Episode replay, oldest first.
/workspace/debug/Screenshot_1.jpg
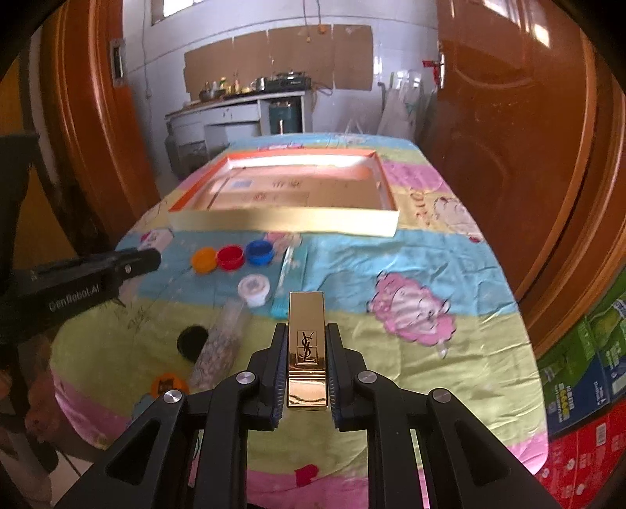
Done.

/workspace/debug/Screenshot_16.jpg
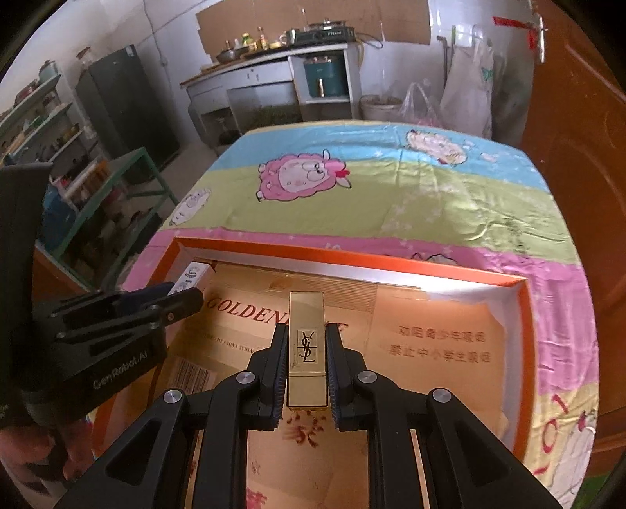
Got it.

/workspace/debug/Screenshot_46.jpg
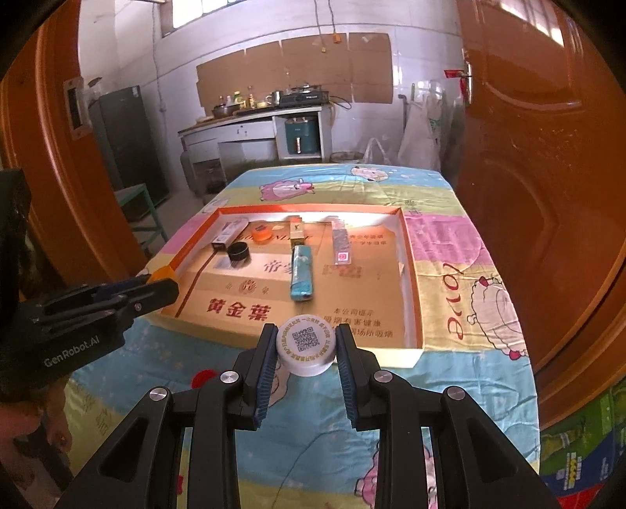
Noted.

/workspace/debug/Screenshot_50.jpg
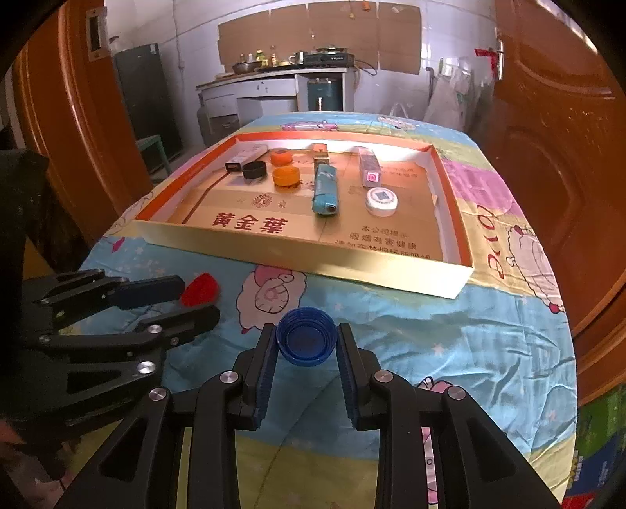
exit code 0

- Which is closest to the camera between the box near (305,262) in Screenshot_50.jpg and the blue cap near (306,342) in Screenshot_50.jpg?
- the blue cap
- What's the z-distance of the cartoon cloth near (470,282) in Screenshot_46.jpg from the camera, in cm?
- about 24.8 centimetres
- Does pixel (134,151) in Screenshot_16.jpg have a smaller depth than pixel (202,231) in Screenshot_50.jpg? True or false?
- false
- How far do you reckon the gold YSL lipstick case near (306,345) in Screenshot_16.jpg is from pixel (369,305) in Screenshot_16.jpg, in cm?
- about 7.3 centimetres
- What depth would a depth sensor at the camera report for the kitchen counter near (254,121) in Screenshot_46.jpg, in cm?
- about 145.2 centimetres
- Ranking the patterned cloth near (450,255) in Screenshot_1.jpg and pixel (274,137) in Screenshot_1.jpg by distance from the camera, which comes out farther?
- pixel (274,137) in Screenshot_1.jpg
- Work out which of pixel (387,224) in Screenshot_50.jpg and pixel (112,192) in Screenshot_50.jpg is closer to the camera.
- pixel (387,224) in Screenshot_50.jpg
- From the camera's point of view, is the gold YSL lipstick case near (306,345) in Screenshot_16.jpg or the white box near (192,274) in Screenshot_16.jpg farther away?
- the white box
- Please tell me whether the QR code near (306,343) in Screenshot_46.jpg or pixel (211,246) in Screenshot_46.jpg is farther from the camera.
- pixel (211,246) in Screenshot_46.jpg
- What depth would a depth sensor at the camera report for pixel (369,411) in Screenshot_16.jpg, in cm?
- about 6.4 centimetres
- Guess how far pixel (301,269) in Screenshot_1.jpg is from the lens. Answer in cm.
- about 23.2 centimetres
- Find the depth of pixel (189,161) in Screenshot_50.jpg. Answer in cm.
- about 36.0 centimetres
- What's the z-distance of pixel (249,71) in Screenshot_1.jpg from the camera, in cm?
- about 160.7 centimetres
